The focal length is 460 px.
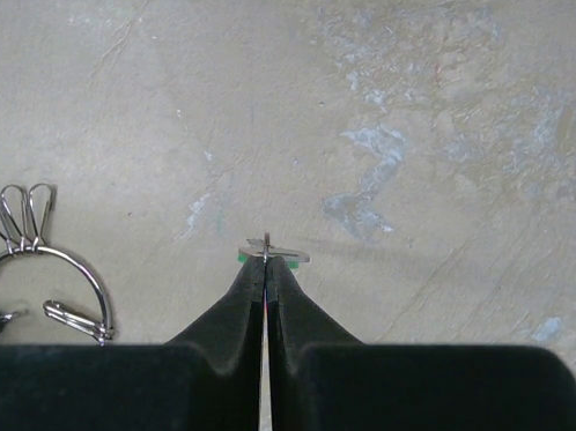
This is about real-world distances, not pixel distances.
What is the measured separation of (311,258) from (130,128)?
0.118m

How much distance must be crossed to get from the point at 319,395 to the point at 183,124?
0.726 feet

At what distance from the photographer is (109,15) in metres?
0.237

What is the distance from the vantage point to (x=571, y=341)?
232mm

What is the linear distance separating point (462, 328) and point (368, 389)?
223 millimetres

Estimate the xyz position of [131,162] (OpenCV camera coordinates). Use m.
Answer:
(-0.084, -0.029, 0.240)

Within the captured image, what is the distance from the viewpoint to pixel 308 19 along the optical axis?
23.2 cm

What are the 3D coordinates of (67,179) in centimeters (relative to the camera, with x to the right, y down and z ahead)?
(-12.0, -2.0, 24.2)

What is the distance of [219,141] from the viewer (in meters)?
0.237

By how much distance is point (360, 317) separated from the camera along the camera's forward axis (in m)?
0.237

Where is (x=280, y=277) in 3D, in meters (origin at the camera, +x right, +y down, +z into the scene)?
(-0.002, 0.017, 0.121)

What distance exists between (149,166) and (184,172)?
19 mm

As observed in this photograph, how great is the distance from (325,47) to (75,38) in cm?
13.4

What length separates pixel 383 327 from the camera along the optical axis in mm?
237

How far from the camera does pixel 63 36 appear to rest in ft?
0.784

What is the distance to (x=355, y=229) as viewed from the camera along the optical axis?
9.25 inches

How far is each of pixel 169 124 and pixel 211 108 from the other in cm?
2.4

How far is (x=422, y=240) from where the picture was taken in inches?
9.19
